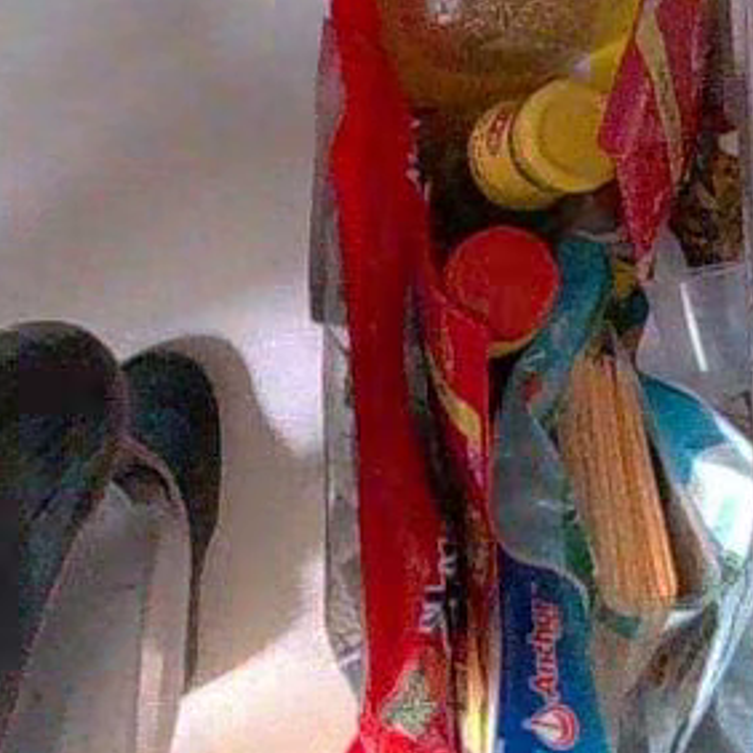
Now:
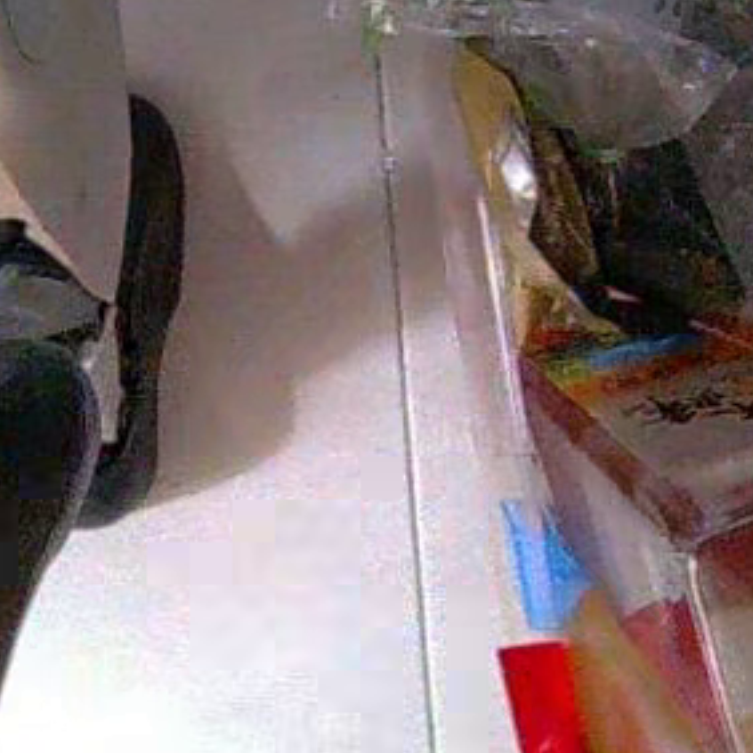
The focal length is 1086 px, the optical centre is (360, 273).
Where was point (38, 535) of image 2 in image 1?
on the gripper
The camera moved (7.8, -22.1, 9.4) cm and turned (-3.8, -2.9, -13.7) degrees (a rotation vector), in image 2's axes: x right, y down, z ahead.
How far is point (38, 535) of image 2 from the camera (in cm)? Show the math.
In image 1: it moves with the camera, so can't triangulate
Depth ≈ 9.3 cm
